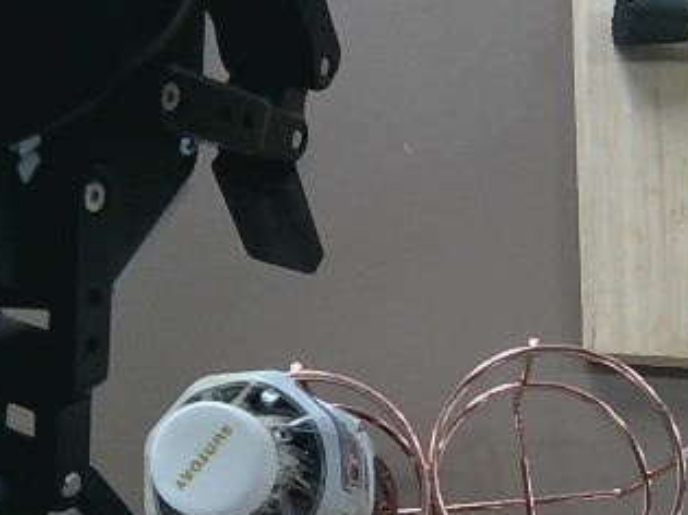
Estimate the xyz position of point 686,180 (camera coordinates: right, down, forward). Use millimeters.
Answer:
(175, -39, 524)

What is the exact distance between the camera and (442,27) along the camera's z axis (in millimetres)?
566

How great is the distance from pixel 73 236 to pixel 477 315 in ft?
1.143

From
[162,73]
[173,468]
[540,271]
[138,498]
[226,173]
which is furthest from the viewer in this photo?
[540,271]

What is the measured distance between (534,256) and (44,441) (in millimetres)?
359

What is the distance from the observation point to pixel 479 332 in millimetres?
499

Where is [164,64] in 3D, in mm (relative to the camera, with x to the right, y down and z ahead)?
(-32, -34, 183)

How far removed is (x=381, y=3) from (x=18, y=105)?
448mm

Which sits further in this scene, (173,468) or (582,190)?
(582,190)

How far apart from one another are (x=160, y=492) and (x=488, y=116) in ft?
1.055

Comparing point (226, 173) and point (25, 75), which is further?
point (226, 173)

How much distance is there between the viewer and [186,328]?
49.4 centimetres

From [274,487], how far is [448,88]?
31.3 cm

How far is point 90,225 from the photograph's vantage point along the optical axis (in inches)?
6.95

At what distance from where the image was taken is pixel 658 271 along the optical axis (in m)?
0.503

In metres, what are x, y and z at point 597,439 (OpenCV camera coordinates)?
(0.121, 0.087, 0.482)

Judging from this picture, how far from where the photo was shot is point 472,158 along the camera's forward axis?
53.6 cm

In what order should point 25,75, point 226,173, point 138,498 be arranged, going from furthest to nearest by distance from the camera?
point 138,498, point 226,173, point 25,75

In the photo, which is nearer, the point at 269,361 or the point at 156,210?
the point at 156,210

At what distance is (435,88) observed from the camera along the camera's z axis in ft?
1.808

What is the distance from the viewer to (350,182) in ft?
1.732

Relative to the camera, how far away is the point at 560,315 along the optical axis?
504 millimetres

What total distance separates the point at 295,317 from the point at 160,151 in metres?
0.314
